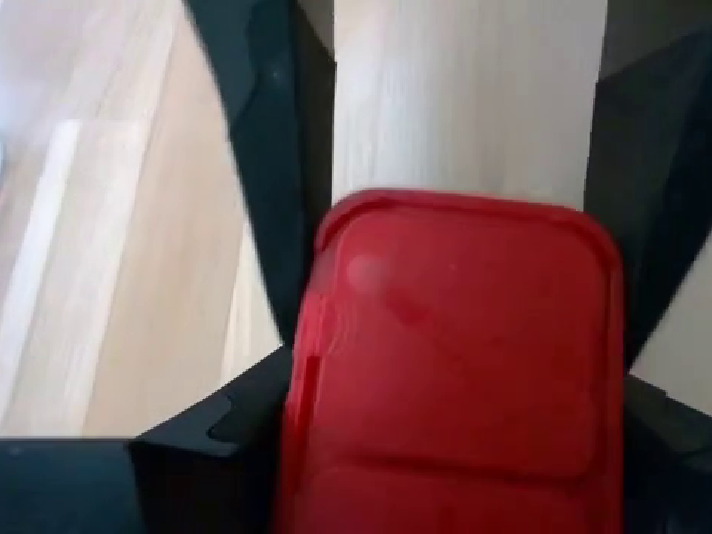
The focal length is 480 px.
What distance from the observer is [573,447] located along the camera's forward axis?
63 millimetres

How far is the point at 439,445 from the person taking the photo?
6.6 cm

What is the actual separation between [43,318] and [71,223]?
39 millimetres

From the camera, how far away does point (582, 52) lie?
0.182 metres

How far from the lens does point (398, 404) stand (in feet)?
0.222

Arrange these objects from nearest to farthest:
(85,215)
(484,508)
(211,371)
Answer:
(484,508)
(211,371)
(85,215)

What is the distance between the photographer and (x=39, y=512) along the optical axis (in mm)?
36

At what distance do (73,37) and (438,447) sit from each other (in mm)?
248

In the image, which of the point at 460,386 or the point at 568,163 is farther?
the point at 568,163

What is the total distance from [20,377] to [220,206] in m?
0.098

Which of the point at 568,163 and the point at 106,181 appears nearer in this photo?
the point at 568,163

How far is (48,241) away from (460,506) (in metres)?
0.194

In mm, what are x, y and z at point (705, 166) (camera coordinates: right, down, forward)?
(46, -13, 62)

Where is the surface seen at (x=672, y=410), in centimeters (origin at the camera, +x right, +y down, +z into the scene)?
(4.6, 2.1, 6.8)

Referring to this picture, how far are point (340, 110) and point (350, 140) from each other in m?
0.014

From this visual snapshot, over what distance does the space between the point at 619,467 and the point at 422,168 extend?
0.132 m

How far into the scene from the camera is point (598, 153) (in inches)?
3.30

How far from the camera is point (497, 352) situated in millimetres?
67

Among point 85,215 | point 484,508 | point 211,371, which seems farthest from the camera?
point 85,215

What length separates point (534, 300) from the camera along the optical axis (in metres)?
0.068

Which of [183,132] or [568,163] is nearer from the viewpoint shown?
[568,163]

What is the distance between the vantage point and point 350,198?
76 millimetres

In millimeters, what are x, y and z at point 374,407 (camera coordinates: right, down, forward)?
(3, 20, 68)
